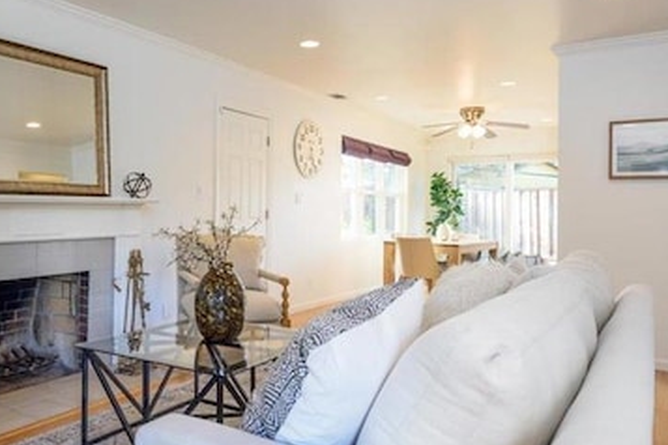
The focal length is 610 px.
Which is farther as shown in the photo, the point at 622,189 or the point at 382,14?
the point at 622,189

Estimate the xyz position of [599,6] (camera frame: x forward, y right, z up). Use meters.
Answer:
(3.79, 1.51, 1.26)

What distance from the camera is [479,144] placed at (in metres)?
9.38

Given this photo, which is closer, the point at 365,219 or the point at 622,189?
the point at 622,189

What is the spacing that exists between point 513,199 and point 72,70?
710cm

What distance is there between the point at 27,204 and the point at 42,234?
205mm

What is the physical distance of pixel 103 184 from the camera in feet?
12.2

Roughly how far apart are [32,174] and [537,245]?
745 cm

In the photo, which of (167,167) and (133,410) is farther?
(167,167)

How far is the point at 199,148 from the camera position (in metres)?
4.64

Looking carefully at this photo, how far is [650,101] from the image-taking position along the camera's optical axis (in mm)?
4482

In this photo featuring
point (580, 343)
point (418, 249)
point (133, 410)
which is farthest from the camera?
point (418, 249)

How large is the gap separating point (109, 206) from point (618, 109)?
353cm

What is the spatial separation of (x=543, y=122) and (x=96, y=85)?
20.8 feet

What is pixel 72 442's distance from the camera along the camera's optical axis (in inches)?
102

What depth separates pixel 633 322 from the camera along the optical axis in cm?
174

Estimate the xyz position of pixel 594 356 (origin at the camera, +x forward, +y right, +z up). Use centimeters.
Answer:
(155, 60, -31)

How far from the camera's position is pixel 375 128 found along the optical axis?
7.77m

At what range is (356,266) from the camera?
24.3 feet

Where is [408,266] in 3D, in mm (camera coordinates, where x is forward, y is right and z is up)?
(6811, 772, -468)

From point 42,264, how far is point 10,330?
481 mm

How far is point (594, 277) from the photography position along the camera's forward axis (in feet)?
7.02

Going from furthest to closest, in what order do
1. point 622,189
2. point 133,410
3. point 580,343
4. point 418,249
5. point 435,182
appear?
point 435,182 → point 418,249 → point 622,189 → point 133,410 → point 580,343
